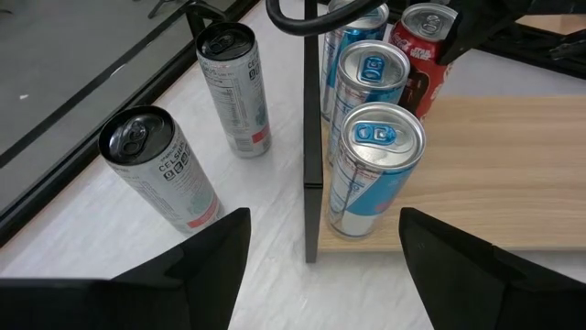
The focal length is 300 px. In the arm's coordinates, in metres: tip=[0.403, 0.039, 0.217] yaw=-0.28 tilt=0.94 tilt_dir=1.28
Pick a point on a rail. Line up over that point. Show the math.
Rail: pixel (312, 137)
Spot straight below the gripper: (304, 310)
Offset right in the picture ≈ 0.001 m
Offset up in the picture ≈ 0.070 m
Picture right, in the arm's axes = (cos(yaw), sin(yaw)) = (cos(-0.28), sin(-0.28)) = (0.961, -0.276)
Picture up, in the arm's axes = (-sin(yaw), cos(yaw)) = (0.276, 0.961)
Move = offset right × picture right + offset up × picture up = 0.001 × (0.961, -0.276) + 0.070 × (0.276, 0.961) = (0.020, 0.067) m
Goal = tip + move = (0.403, 0.039) + (0.020, 0.067) = (0.423, 0.106) m
Distance to move = √(0.020² + 0.067²) = 0.070 m
Lined up before the move (within 0.02 m)? 0.070 ≥ 0.02, so no
